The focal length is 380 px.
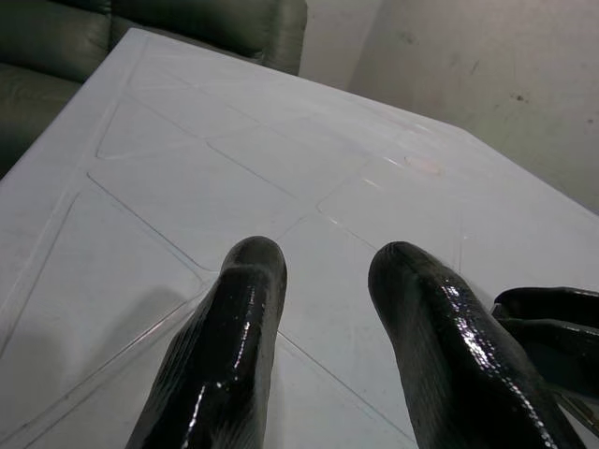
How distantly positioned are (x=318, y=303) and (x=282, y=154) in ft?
0.649

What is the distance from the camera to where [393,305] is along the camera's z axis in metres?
0.090

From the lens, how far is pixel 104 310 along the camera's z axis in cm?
14.2

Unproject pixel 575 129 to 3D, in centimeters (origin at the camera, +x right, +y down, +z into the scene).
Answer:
(65.0, -22.2, 91.8)

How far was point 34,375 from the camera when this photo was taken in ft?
0.368

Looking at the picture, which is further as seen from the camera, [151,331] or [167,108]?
[167,108]

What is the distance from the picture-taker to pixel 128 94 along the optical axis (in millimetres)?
356

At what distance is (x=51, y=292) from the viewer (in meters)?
0.140

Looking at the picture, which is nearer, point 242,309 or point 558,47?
point 242,309

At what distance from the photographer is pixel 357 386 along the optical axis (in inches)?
5.91

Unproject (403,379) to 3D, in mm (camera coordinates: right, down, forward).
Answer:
(21, 34, 82)

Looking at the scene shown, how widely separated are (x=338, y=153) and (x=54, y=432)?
35.6 cm

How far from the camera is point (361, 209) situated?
30.7 centimetres

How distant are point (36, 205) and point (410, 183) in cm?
33.5

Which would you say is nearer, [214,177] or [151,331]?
[151,331]

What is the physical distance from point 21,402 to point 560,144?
1.120 metres

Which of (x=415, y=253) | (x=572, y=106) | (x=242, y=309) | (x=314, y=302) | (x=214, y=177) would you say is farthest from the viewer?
(x=572, y=106)

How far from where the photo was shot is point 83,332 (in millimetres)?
131

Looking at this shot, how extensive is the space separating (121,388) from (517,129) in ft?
3.781

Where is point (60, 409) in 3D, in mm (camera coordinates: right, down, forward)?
(-71, 54, 107)

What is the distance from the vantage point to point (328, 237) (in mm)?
249

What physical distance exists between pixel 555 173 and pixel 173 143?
3.183ft

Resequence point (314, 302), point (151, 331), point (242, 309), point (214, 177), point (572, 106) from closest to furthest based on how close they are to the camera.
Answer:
point (242, 309) → point (151, 331) → point (314, 302) → point (214, 177) → point (572, 106)
